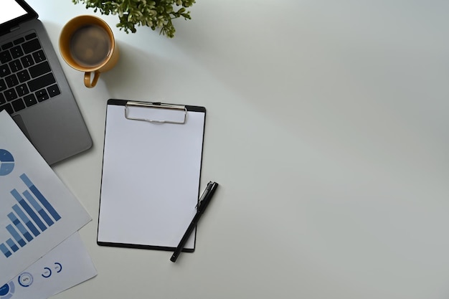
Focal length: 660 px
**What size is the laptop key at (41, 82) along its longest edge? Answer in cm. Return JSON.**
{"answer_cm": 4.1}

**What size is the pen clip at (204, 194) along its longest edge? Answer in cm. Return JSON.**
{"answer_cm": 4.6}

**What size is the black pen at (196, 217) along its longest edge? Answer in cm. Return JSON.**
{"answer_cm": 13.5}

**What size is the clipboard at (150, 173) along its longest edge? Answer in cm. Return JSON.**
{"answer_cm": 22.1}

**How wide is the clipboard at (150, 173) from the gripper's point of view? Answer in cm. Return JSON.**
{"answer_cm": 14.8}

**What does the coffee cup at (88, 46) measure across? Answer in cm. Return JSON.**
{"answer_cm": 8.1}

